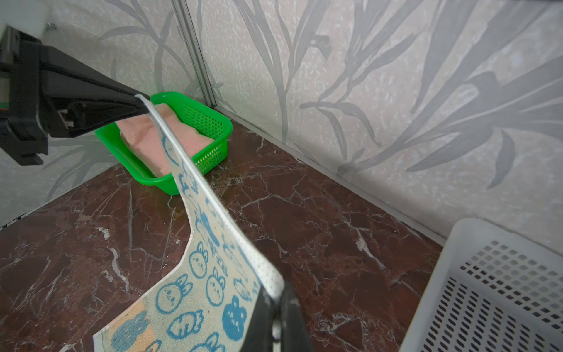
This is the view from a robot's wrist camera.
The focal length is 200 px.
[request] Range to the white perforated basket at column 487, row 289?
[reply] Somewhere near 331 mm.
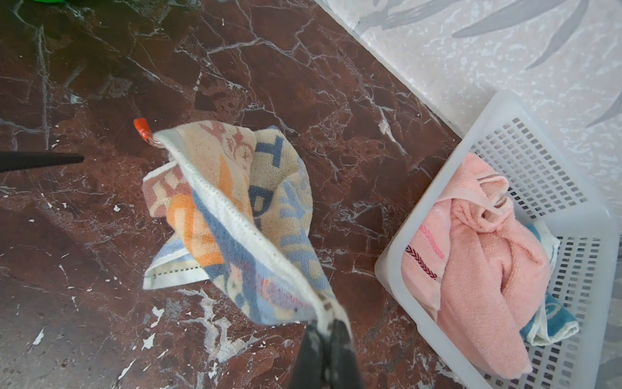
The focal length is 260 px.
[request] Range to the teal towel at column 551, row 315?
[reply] Somewhere near 318 mm.
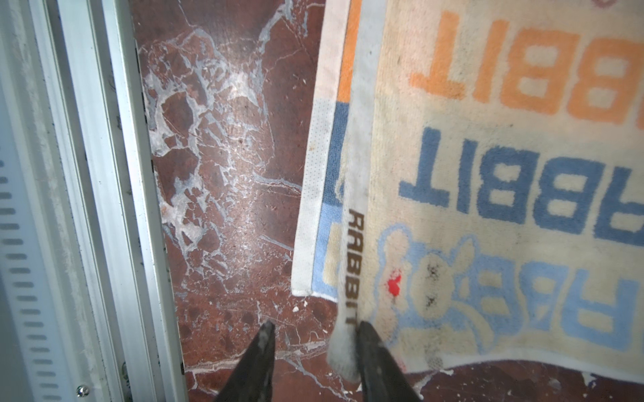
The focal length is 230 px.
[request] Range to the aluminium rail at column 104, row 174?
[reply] Somewhere near 163 mm.
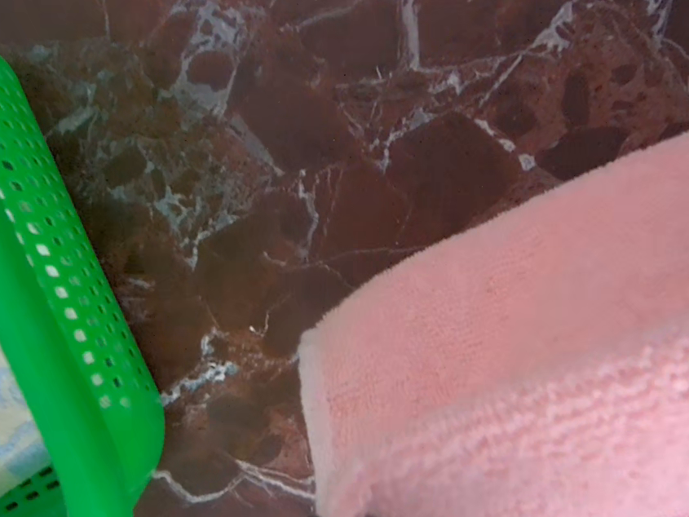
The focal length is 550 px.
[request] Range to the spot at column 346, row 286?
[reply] Somewhere near 223 mm.
